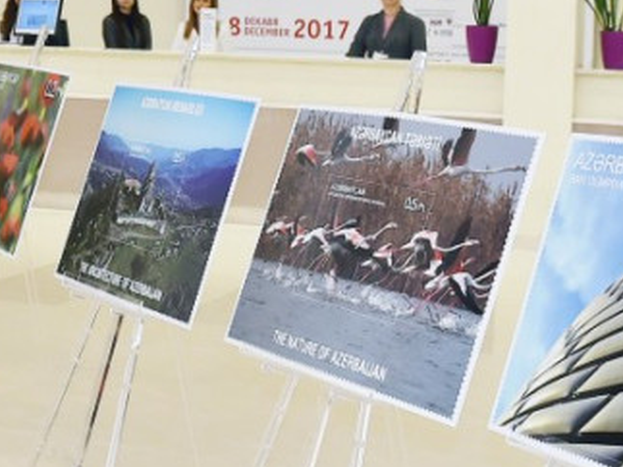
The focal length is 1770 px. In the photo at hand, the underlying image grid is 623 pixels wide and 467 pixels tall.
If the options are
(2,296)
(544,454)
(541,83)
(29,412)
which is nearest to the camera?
(544,454)

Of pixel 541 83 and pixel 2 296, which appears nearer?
pixel 2 296

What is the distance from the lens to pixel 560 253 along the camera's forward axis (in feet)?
11.9

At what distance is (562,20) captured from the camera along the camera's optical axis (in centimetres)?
1068

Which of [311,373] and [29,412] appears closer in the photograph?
[311,373]

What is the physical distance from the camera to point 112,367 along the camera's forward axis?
296 inches

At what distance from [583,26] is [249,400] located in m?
5.76

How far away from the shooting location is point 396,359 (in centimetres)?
409

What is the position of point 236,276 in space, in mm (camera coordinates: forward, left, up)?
(10188, 434, -250)

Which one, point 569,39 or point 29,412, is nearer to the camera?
point 29,412

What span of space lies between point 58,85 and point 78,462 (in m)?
1.32

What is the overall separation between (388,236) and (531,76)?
670cm

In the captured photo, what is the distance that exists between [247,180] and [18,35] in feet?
6.89

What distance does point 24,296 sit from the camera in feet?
30.3

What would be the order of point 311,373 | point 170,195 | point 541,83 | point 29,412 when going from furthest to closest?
1. point 541,83
2. point 29,412
3. point 170,195
4. point 311,373

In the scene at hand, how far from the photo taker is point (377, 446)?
630 centimetres

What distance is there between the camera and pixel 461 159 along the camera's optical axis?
4131 millimetres

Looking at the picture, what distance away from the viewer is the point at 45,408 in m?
6.65

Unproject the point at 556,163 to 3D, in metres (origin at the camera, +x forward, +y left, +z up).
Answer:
(10.73, -1.46, 0.42)

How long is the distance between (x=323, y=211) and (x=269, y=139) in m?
7.55

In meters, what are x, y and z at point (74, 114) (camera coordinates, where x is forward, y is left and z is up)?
(12.66, 1.71, 0.86)

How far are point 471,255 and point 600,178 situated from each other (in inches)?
21.2

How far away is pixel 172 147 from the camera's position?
511 cm
